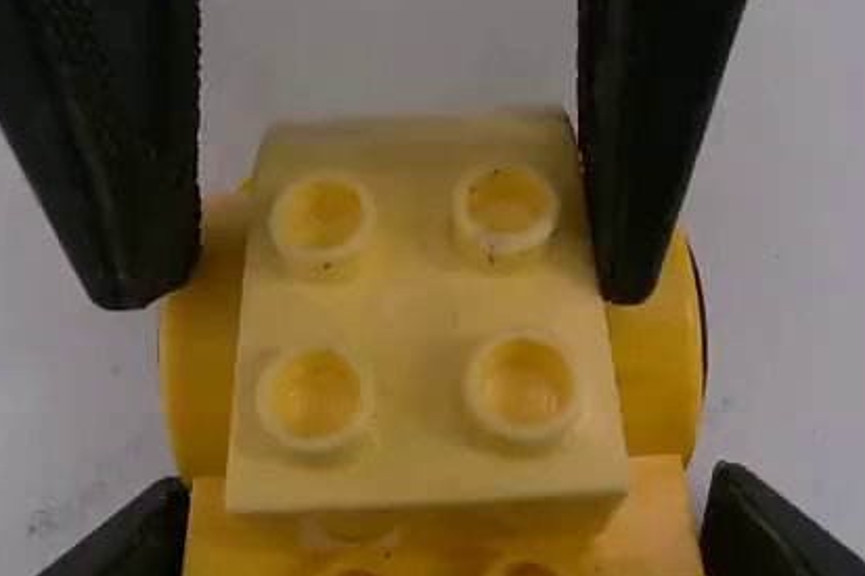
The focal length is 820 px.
Query: How far off is the yellow Lego block near (424,359) from the fingertips in each gripper direction, in metres? Round it.
Result: It's 0.00m left, 0.03m up and 0.01m back.
